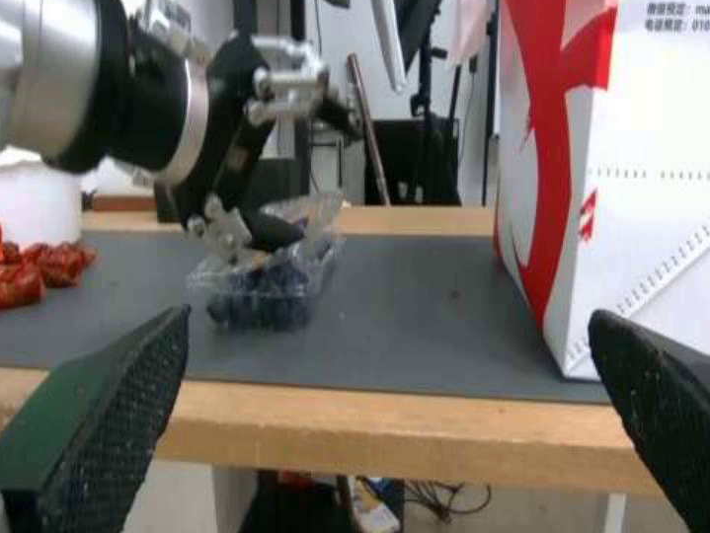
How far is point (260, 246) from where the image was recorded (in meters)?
0.370

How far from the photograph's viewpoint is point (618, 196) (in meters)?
0.269

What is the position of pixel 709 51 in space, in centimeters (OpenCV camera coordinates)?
(18.4, -8.4, 25.4)

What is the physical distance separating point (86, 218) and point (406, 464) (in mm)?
772

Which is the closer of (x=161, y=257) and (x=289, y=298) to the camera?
(x=289, y=298)

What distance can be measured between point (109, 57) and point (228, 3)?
0.947m

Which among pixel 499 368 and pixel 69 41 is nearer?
pixel 69 41

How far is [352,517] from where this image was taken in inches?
48.42

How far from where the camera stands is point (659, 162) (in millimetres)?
264

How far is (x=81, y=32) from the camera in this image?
229mm

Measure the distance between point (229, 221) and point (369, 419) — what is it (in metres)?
0.148

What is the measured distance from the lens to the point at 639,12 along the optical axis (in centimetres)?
25.5

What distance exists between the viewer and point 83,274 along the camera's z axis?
0.518 m

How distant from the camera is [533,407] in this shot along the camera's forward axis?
269mm

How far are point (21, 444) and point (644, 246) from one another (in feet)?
0.965

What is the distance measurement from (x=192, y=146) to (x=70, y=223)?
0.437 m

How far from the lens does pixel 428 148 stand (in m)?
2.113

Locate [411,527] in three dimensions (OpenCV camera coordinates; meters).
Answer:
(0.163, 0.572, 1.367)

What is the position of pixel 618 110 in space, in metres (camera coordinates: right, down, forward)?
(0.142, -0.063, 0.263)

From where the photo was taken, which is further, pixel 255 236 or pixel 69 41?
pixel 255 236

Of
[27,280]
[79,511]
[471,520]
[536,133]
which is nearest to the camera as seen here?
[79,511]

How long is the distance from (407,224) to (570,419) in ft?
1.644

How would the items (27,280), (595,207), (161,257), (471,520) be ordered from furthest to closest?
(471,520), (161,257), (27,280), (595,207)
